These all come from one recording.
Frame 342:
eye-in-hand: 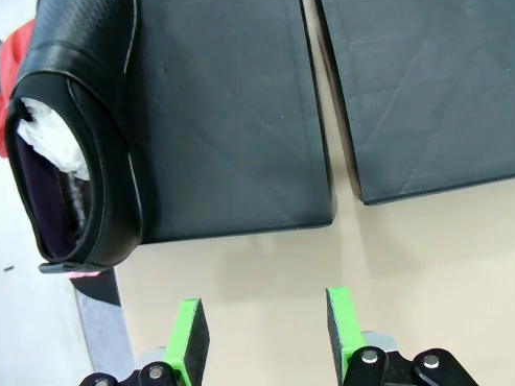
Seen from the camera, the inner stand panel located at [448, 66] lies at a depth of 23 cm.
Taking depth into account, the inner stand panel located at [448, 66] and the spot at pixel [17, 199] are 181 cm apart.
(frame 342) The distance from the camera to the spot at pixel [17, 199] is 153 cm.
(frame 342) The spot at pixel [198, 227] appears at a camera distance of 28 cm.
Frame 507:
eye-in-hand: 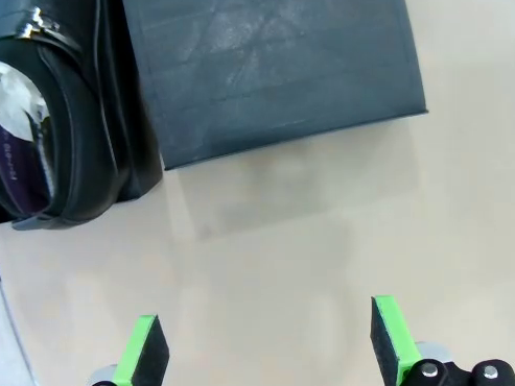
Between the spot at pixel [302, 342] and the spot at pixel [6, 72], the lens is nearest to the spot at pixel [6, 72].
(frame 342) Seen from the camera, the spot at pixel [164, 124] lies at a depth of 27 cm.
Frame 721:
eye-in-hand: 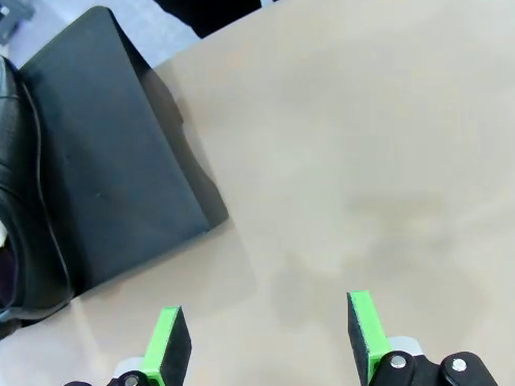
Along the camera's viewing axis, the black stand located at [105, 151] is 33 cm out.
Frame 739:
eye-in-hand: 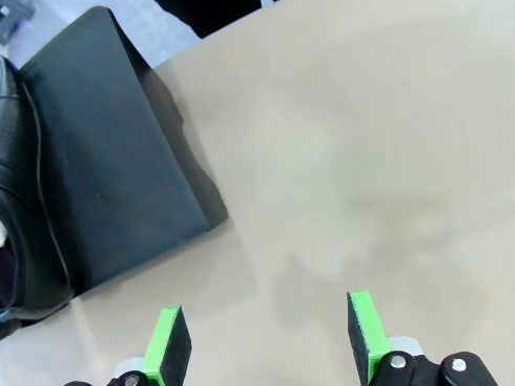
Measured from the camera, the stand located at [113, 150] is 33 cm away.
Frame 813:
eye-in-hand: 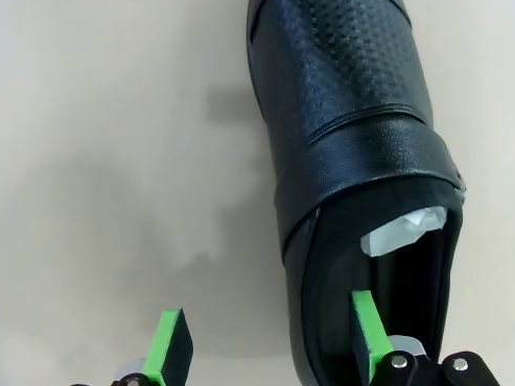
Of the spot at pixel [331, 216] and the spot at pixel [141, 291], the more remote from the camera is the spot at pixel [141, 291].
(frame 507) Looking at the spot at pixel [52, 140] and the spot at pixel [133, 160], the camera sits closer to the spot at pixel [52, 140].
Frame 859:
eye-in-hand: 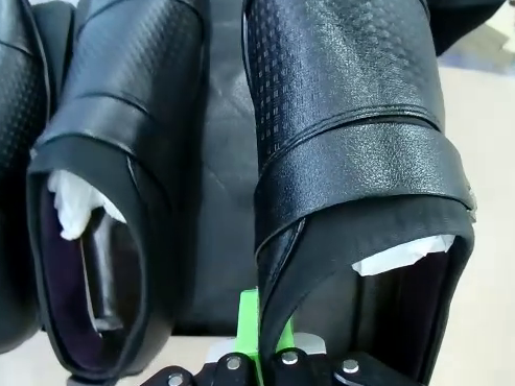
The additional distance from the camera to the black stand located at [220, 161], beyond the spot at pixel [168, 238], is 6 cm.
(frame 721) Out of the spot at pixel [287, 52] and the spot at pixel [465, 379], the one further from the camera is the spot at pixel [287, 52].
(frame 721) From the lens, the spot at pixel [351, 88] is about 36 cm away.
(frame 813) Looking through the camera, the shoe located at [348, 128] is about 13 cm away.
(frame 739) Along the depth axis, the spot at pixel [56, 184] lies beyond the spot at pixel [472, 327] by 5 cm.
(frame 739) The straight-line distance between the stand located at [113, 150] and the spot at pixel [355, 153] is 23 cm.
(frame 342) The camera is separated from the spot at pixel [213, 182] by 27 cm.
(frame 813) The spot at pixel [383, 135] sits 13 cm from the camera.
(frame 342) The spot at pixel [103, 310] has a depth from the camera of 141 cm.
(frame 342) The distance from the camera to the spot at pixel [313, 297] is 32 cm.
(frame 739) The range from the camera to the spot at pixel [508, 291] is 29 cm.
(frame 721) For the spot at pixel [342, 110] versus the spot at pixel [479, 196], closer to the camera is the spot at pixel [479, 196].
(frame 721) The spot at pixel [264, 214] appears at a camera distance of 37 cm.
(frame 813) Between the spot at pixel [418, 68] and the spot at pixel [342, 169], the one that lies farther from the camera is the spot at pixel [418, 68].
